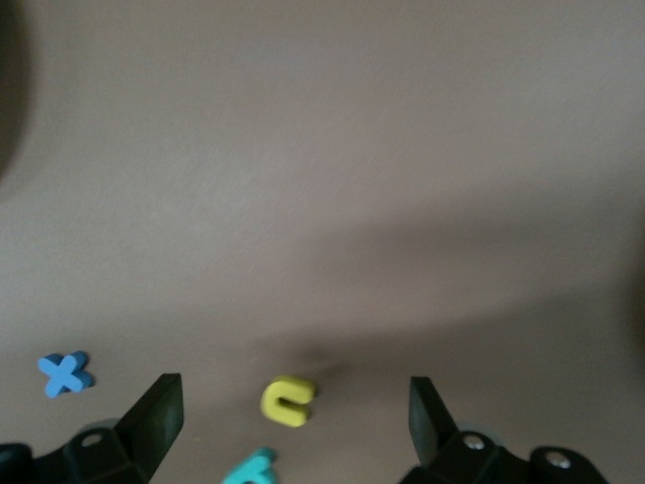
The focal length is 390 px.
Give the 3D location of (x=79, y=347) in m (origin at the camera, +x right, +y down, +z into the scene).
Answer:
(-0.146, 0.061, 0.229)

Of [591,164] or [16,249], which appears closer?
[591,164]

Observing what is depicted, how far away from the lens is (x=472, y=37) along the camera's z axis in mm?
187

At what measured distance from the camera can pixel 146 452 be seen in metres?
0.120

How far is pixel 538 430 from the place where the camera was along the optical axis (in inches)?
7.89

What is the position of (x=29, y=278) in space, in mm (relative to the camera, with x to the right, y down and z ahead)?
(-175, 21, 228)

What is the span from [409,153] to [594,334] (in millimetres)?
129

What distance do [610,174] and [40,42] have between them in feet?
1.003

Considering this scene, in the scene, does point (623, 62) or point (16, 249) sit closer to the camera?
point (623, 62)

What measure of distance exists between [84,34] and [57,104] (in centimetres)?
4.1

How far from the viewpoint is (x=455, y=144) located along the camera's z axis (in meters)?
0.192

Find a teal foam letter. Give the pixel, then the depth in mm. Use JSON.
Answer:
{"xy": [252, 469], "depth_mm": 213}

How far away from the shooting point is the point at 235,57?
20.2cm

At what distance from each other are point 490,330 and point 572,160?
0.302 ft

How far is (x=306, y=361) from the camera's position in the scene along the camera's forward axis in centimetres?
21.2

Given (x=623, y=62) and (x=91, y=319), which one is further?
(x=91, y=319)

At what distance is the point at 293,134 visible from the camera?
7.94 inches

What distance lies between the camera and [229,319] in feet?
0.707
